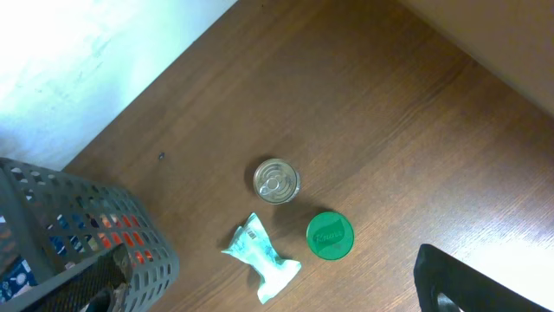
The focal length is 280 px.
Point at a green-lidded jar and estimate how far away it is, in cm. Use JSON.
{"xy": [330, 233], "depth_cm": 38.8}
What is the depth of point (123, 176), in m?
0.573
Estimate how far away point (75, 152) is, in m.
0.601
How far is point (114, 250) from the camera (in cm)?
8.6
